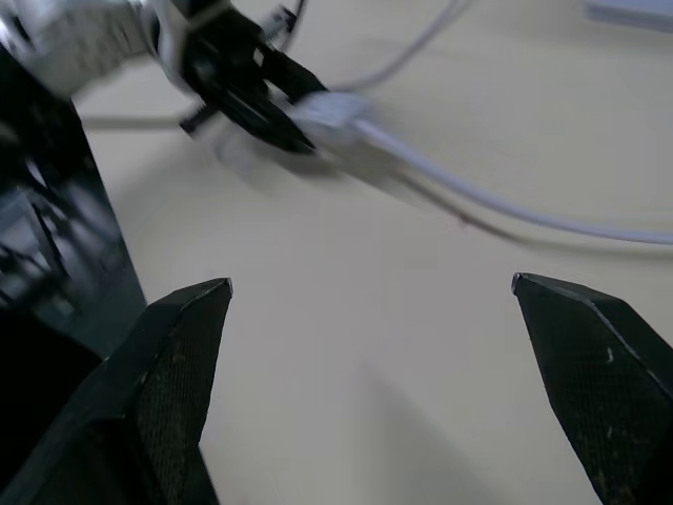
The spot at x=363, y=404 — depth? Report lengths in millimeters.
about 174 mm
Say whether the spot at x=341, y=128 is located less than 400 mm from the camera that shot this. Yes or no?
yes
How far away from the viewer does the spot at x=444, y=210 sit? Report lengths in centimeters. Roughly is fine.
about 22 cm
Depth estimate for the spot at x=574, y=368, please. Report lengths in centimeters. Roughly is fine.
about 8 cm
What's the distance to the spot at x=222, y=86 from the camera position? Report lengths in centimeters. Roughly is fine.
about 27 cm
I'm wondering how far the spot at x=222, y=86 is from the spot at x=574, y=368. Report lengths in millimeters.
about 255 mm
